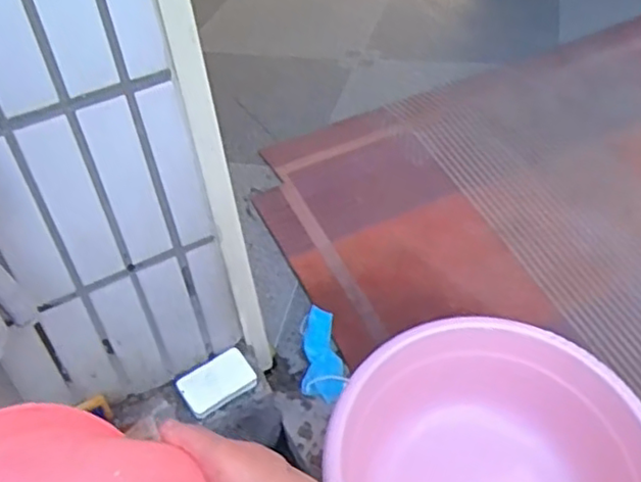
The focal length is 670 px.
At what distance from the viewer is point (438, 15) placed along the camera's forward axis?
1.666 metres

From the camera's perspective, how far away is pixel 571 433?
820mm

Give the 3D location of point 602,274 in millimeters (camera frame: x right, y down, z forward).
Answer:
(452, 53, 1077)

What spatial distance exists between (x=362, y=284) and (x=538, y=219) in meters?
0.335

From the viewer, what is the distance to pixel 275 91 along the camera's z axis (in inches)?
55.90

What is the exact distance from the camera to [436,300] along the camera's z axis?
3.428ft

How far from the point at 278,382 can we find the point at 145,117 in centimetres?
45.6

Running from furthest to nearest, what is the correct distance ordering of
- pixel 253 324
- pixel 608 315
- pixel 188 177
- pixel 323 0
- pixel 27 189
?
pixel 323 0
pixel 608 315
pixel 253 324
pixel 188 177
pixel 27 189

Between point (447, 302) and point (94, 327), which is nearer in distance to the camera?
point (94, 327)

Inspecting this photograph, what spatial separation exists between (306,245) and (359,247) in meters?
0.086

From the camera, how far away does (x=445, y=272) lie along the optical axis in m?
1.064

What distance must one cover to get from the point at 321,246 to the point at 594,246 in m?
0.452

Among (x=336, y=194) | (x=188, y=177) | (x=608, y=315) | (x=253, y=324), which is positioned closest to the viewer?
(x=188, y=177)

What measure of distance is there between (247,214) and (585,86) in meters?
0.785

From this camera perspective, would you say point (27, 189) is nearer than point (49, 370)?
Yes

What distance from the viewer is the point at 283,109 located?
1.368 m

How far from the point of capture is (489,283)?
105.9 centimetres

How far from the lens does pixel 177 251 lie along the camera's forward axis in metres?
0.762

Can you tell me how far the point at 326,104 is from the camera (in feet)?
4.523

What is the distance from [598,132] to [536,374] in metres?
0.657

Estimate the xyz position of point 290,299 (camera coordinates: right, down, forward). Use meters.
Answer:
(-0.046, 0.090, 1.035)

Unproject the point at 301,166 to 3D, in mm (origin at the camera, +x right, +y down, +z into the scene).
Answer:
(-33, -131, 1192)

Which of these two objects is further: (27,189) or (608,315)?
(608,315)
